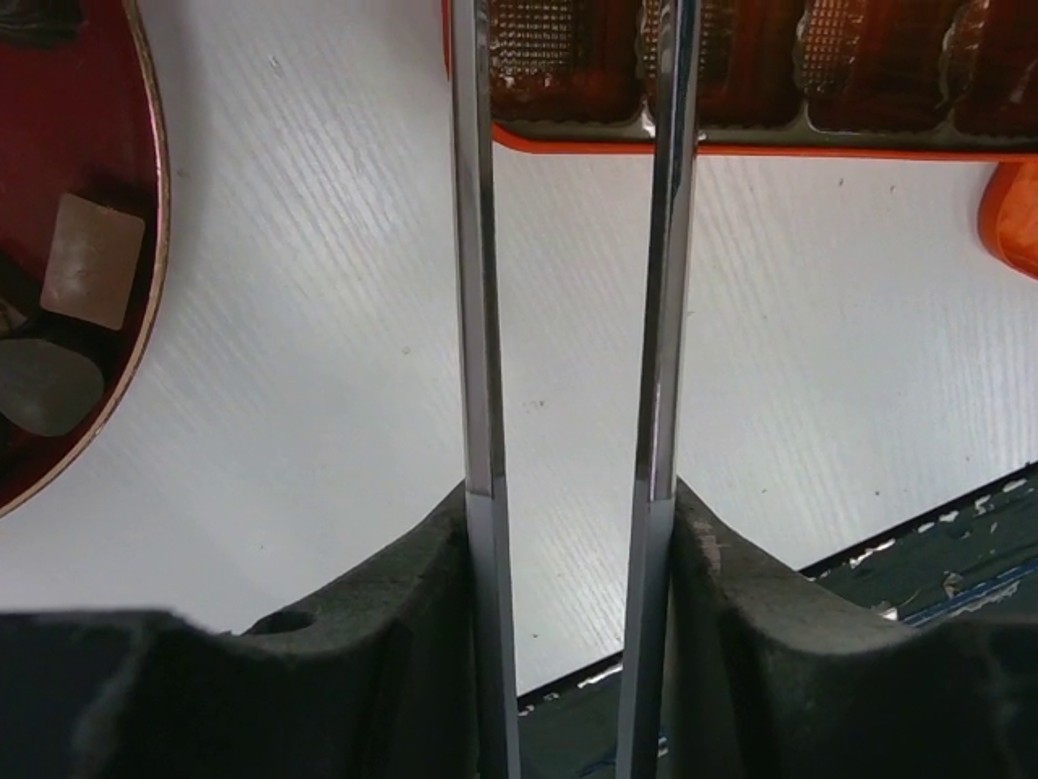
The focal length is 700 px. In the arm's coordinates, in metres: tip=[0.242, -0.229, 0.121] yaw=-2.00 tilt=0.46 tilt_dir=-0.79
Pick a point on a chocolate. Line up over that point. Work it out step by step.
Chocolate: at (96, 244)
Spot straight below the gripper: (522, 308)
Error right in the picture ≈ -0.120 m
Error up in the picture ≈ 0.034 m
Picture right, in the arm's axes = (cos(yaw), sin(yaw)) = (cos(-2.00), sin(-2.00)) = (-0.416, -0.909)
Picture up, in the arm's axes = (-sin(yaw), cos(yaw)) = (0.909, -0.416)
Move = error right × picture right + error up × picture up = -0.120 × (-0.416, -0.909) + 0.034 × (0.909, -0.416) = (0.081, 0.095) m
Target = tip + move = (0.242, -0.229) + (0.081, 0.095) = (0.323, -0.134) m
Length of the move = √(0.081² + 0.095²) = 0.125 m
Lined up to begin with (within 0.02 m)? 0.125 ≥ 0.02, so no
